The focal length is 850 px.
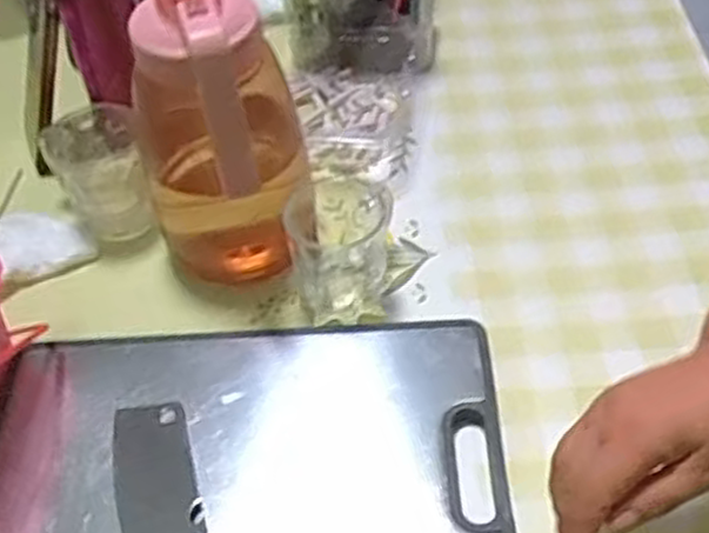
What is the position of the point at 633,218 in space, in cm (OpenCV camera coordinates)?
(24.0, -4.1, 73.1)

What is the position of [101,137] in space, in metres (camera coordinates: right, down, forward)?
(-0.214, -0.109, 0.731)

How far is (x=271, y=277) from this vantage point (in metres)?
0.69

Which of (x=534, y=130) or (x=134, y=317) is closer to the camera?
(x=134, y=317)

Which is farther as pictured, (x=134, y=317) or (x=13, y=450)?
(x=134, y=317)

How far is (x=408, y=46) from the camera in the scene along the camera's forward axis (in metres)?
0.86

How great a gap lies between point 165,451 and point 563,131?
1.542ft

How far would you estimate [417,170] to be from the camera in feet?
2.53

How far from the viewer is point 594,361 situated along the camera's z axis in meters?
0.62

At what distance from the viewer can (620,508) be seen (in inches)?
16.73

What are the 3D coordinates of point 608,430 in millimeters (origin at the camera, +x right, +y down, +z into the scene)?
(134, 86, 442)

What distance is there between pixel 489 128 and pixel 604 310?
232mm

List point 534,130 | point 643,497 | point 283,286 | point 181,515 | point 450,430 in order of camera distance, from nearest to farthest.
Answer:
point 643,497 → point 181,515 → point 450,430 → point 283,286 → point 534,130

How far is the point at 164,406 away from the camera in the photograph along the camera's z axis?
0.60 m

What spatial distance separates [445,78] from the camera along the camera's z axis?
33.76 inches

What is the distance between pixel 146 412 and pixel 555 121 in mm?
466

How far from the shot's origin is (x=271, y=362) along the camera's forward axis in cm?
62.5

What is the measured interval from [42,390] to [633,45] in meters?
0.67

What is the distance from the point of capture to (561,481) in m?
0.46

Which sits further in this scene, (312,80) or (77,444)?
(312,80)

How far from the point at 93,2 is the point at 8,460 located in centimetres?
35.2

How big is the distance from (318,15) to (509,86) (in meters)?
0.21

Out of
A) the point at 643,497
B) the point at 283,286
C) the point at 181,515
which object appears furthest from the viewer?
the point at 283,286
